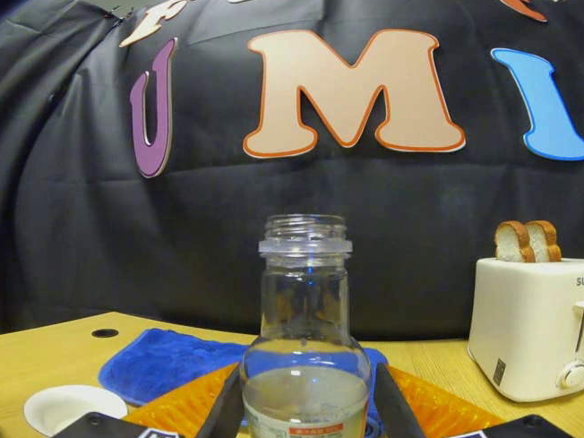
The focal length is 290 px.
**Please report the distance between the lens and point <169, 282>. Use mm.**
544 mm

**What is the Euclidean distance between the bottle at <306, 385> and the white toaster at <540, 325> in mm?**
238 mm

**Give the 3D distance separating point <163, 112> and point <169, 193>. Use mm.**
185 mm

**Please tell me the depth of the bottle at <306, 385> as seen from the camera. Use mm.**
99 mm

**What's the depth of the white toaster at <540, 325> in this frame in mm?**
173 mm

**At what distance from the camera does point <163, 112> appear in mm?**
441 mm

